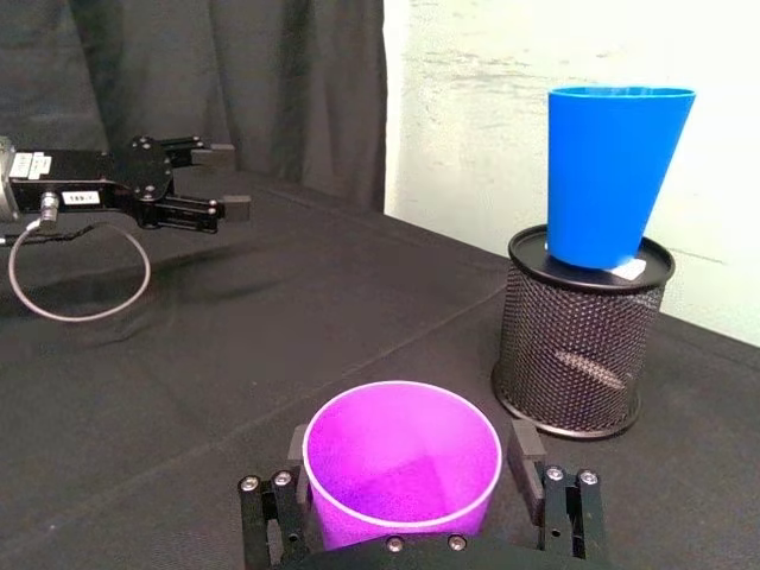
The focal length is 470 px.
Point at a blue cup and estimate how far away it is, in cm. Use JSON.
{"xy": [615, 179], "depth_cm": 20.7}
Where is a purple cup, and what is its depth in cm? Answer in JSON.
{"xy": [400, 457], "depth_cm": 16.7}
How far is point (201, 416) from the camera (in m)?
0.28
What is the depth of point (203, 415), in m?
0.28
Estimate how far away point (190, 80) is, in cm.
74.8
